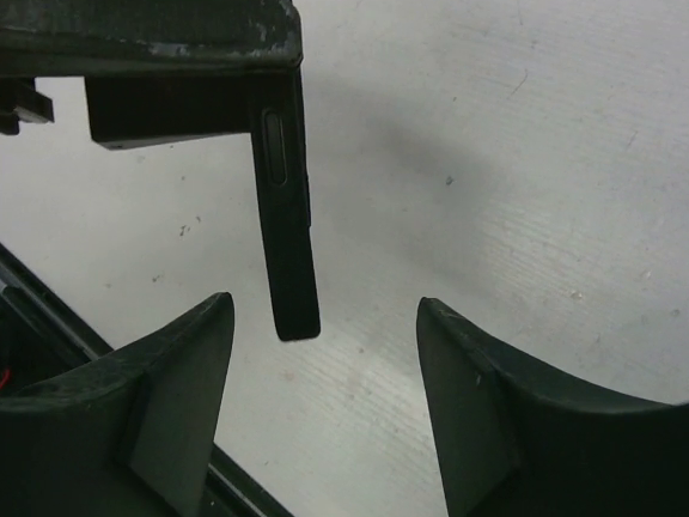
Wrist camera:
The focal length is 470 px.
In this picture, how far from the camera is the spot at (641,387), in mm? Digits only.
226
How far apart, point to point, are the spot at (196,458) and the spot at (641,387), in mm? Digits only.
212
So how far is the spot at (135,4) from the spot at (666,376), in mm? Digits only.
256
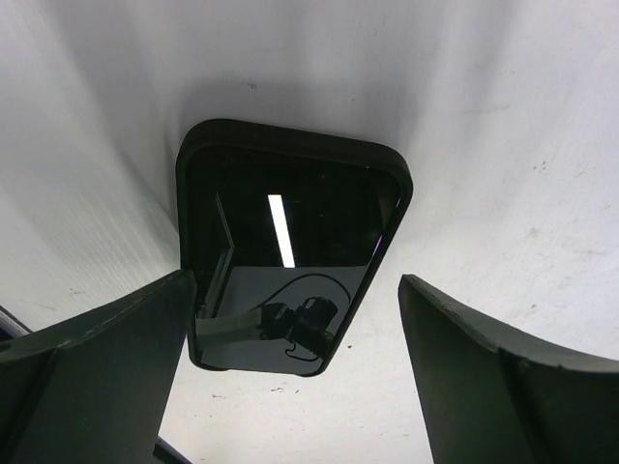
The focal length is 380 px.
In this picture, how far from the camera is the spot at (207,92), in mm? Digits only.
108
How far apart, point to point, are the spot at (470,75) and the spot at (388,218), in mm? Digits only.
52
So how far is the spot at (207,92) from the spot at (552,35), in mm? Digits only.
99
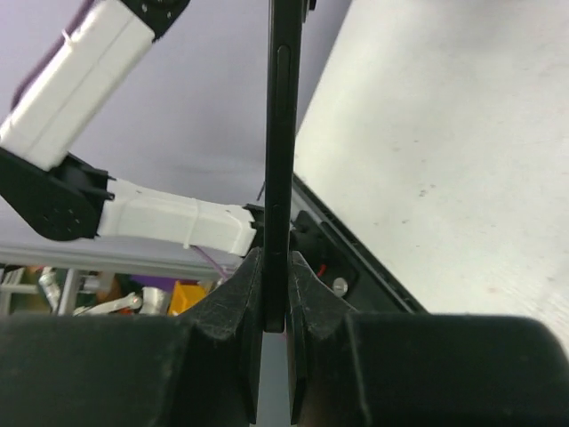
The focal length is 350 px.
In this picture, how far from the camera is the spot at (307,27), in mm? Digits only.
688
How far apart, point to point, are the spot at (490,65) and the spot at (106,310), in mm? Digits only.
1476
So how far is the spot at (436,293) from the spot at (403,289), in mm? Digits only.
52
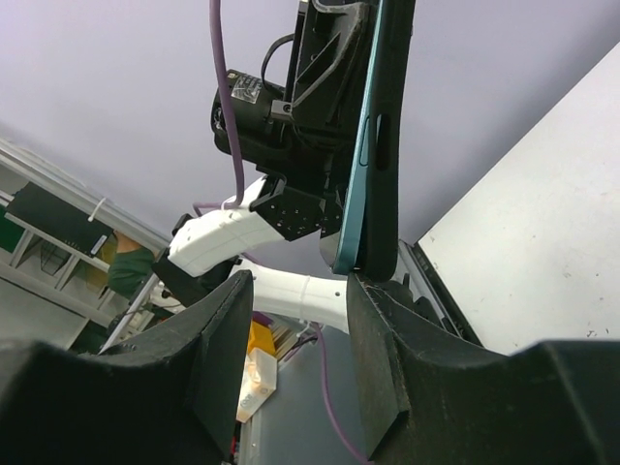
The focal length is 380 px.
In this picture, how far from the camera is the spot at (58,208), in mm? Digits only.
821
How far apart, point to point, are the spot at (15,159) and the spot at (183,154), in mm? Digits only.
288
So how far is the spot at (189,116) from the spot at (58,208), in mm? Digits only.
400
